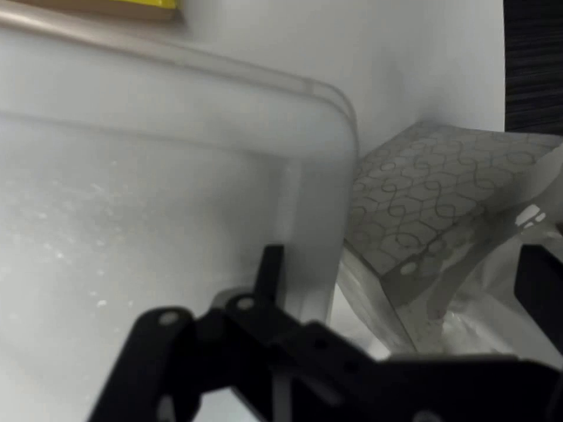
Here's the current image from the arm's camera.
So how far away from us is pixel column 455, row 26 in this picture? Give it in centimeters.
I'd say 30.2 centimeters.
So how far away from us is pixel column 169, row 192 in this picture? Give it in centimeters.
I'd say 14.8 centimeters.
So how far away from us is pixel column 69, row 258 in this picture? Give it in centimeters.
I'd say 15.0 centimeters.
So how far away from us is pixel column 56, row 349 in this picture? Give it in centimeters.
I'd say 15.8 centimeters.
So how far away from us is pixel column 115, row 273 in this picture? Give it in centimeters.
I'd say 15.4 centimeters.
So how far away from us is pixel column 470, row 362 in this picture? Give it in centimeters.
I'd say 9.1 centimeters.
